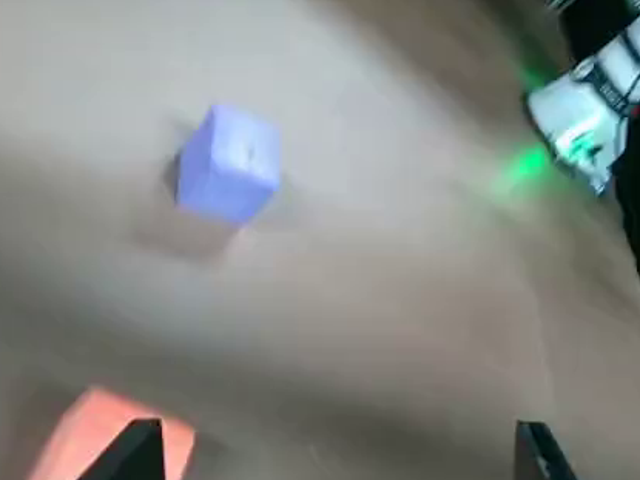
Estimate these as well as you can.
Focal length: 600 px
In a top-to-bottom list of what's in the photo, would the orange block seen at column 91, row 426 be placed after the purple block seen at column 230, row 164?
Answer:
yes
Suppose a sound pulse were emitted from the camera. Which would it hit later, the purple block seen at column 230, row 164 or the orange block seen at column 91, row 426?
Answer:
the purple block
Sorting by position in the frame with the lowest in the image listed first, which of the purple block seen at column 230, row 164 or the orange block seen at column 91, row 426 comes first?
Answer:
the orange block
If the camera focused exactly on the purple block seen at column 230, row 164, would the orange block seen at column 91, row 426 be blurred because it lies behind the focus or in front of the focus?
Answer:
in front of the focus
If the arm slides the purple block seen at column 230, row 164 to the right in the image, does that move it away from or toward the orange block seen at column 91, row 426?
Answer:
away from
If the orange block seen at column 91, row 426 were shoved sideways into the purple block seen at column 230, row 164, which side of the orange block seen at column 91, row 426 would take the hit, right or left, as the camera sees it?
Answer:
right
